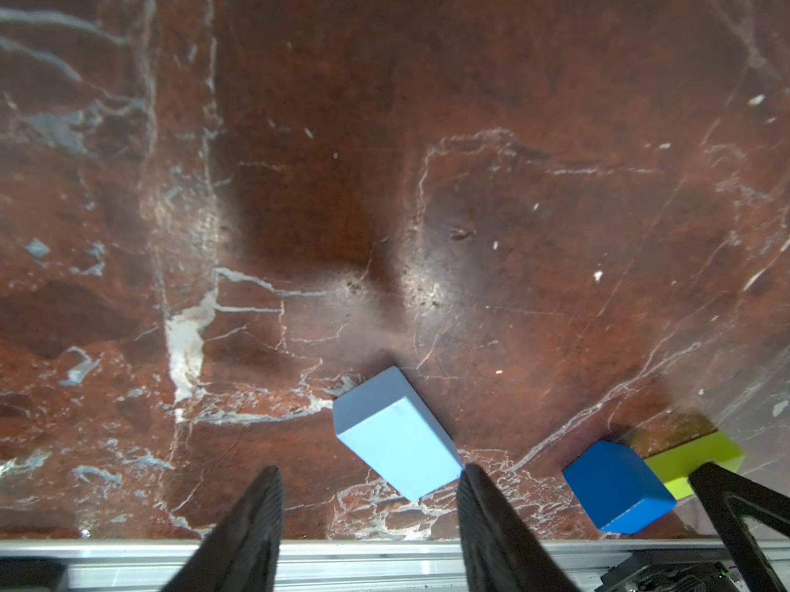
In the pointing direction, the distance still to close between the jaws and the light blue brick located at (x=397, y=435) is 1 inch.
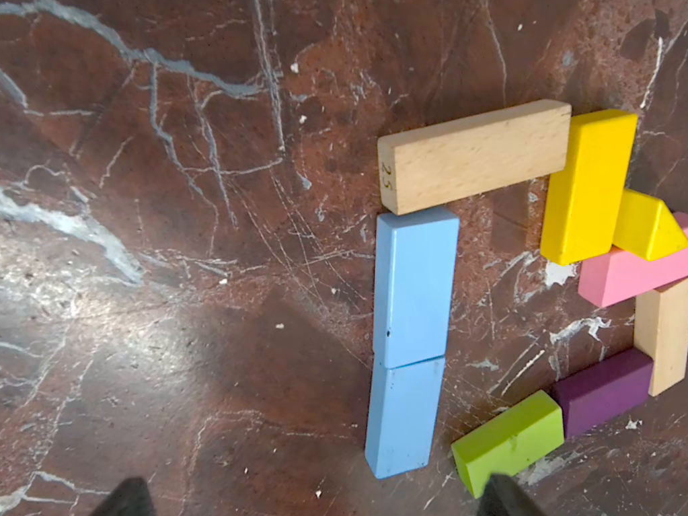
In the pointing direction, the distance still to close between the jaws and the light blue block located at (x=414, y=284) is 4 inches.
